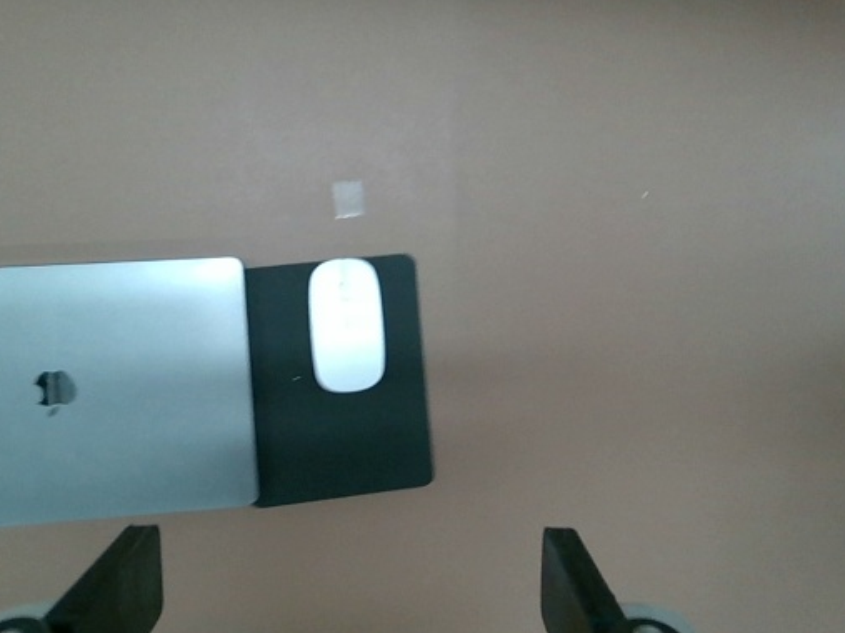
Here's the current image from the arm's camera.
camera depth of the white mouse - 55 cm
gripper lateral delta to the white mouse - left by 3 cm
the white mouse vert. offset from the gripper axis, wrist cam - up by 4 cm
